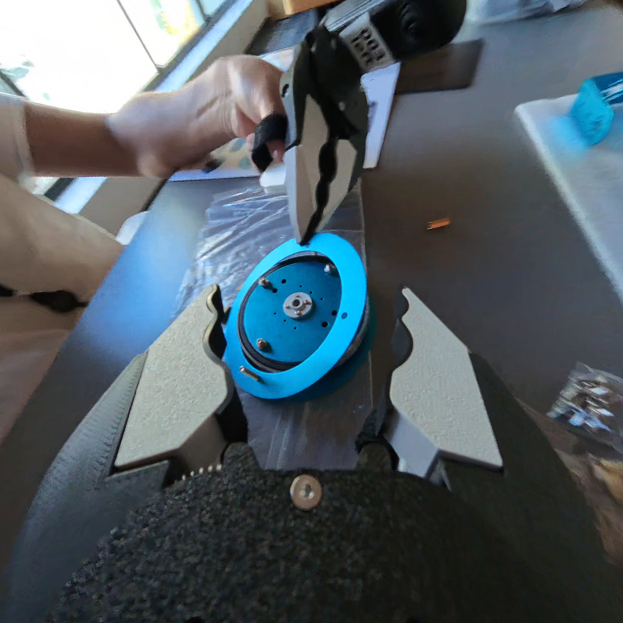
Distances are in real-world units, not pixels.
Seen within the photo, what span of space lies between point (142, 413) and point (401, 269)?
0.189 m

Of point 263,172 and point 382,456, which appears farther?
point 263,172

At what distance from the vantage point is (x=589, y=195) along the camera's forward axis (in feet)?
0.638

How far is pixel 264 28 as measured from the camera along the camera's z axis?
3.404 metres

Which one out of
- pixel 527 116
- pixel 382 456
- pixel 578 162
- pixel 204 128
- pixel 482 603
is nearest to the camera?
pixel 482 603

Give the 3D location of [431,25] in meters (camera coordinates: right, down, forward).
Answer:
(0.076, -0.183, 0.167)

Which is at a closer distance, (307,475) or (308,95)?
(307,475)

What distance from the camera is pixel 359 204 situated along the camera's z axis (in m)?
0.255

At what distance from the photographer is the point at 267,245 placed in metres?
0.257

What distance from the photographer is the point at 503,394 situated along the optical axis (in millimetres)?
73

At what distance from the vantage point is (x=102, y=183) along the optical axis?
1493mm

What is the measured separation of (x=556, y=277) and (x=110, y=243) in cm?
60.3

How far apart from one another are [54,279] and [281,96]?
395mm

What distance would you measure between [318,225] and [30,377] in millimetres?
349

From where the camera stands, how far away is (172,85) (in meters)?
2.105

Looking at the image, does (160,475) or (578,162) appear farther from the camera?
(578,162)

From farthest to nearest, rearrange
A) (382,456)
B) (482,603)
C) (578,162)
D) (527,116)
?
1. (527,116)
2. (578,162)
3. (382,456)
4. (482,603)

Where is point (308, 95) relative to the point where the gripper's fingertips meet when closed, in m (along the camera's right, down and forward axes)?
(-0.001, -0.138, 0.034)

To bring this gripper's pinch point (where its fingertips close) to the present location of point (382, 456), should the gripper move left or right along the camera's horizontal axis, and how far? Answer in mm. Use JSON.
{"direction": "right", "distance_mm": 17}

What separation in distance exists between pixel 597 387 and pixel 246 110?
12.80 inches

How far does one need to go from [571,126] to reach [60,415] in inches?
19.84

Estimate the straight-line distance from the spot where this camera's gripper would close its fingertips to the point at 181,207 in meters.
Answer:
0.268

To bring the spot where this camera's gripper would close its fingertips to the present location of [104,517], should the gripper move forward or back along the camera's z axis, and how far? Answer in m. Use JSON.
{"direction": "back", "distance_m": 0.103}

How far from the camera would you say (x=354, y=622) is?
3.6 cm

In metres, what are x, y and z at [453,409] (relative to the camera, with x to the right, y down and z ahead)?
(0.037, 0.026, 0.069)

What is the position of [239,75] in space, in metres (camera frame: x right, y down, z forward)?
(-0.064, -0.208, 0.231)

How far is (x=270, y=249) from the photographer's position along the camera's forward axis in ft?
0.829
